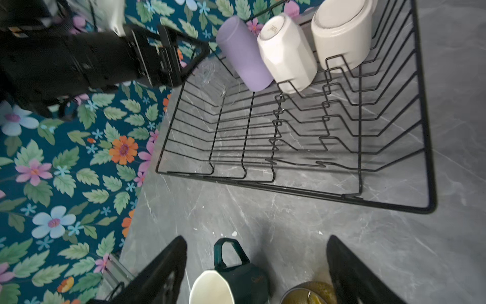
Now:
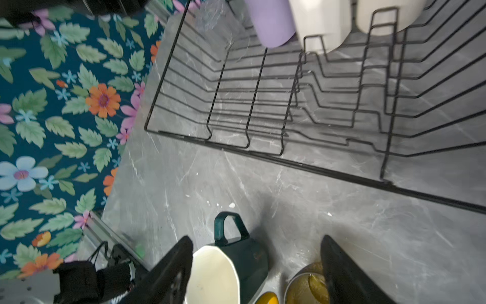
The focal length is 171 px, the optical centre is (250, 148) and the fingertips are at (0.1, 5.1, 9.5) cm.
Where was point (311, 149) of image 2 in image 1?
[299, 173]
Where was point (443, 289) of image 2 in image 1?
[433, 298]
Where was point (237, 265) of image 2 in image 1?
[233, 287]
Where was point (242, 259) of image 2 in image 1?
[239, 282]
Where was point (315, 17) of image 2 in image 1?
[282, 68]
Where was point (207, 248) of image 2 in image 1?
[208, 273]
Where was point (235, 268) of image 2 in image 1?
[231, 290]
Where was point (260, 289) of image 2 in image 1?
out of view
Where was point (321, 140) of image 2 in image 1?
[304, 165]
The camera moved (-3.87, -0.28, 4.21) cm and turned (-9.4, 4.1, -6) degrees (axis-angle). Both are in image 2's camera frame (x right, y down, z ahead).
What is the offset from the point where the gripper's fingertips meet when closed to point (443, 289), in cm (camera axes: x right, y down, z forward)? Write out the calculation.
In image 1: (433, 298)
Lens distortion: small
With the camera's turn undone = (433, 298) rotated by (9.4, -4.1, 6) degrees = (378, 261)
Shift in x = 378 - 443 = -65 px
Pixels from centre = 378 - 250 = 128 px
Depth = (focal length * move right - pixels from centre * move ahead) / shift = (171 * (-3.87) - 128 * 4.21) / (-65) = (-661.77 - 538.88) / (-65) = -1200.65 / (-65) = 18.5 cm
Right of the camera ~ 20.9 cm
Down from the camera ~ 14.5 cm
From the fingertips = (right, down, depth) - fingertips = (20.9, 14.5, 18.5) - (0.1, 5.1, 9.5) = (20.8, 9.4, 9.0) cm
Between the fingers? no
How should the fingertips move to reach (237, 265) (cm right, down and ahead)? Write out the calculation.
In image 1: (233, 287)
Lens distortion: small
With the camera's turn undone = (233, 287) rotated by (9.4, -4.1, 6) degrees = (211, 244)
Shift in x = 211 - 237 = -26 px
Pixels from centre = 211 - 250 = -39 px
Depth = (focal length * move right - pixels from centre * move ahead) / shift = (171 * (-3.87) - (-39) * 4.21) / (-26) = (-661.77 - (-164.19)) / (-26) = -497.58 / (-26) = 19.1 cm
Right of the camera ~ -1.5 cm
Down from the camera ~ 12.3 cm
From the fingertips = (right, down, depth) - fingertips = (-1.5, 12.3, 19.1) - (0.1, 5.1, 9.5) = (-1.6, 7.2, 9.6) cm
Between the fingers? no
